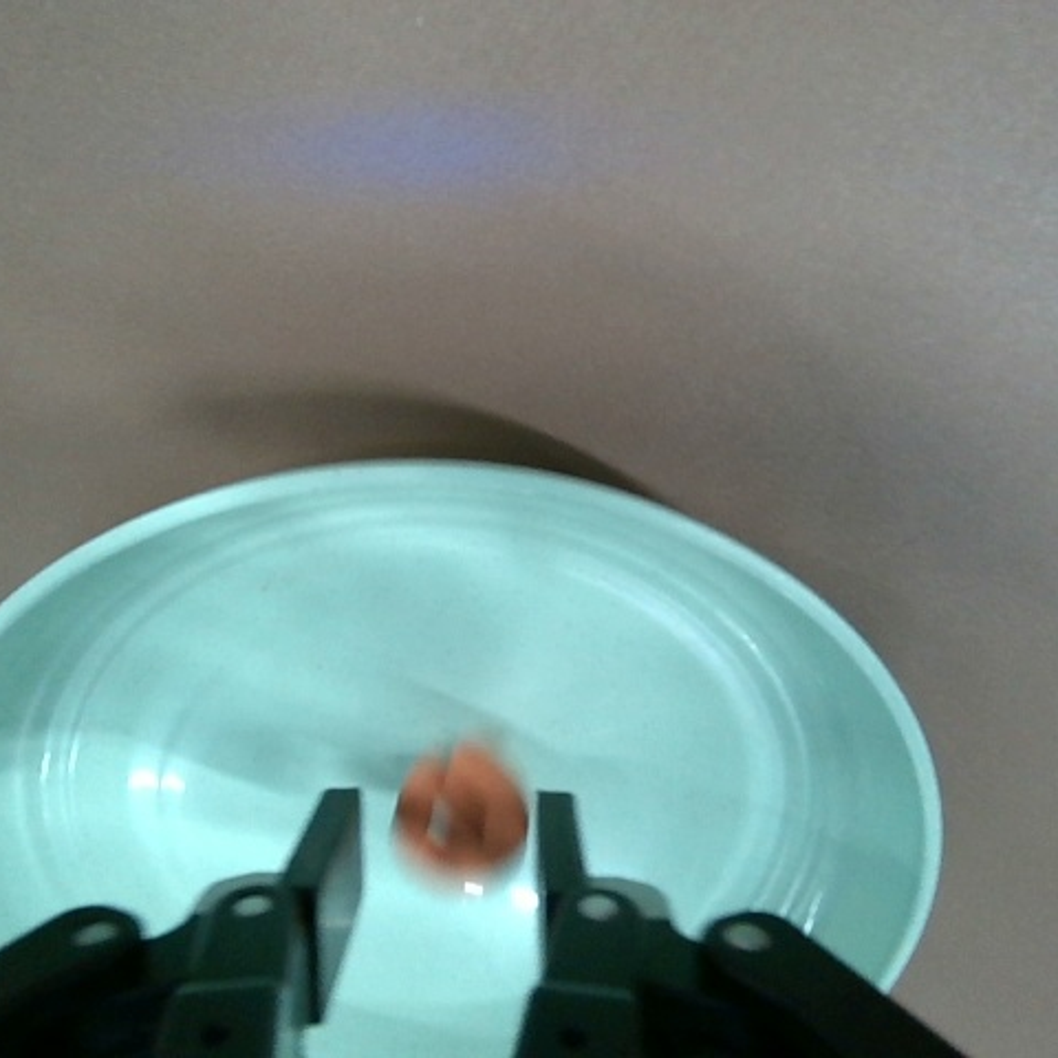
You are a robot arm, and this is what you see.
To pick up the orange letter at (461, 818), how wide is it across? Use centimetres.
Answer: 2.3
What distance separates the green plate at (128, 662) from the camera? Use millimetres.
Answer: 156
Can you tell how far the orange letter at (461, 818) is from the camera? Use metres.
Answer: 0.155
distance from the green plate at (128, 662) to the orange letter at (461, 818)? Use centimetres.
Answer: 6.8
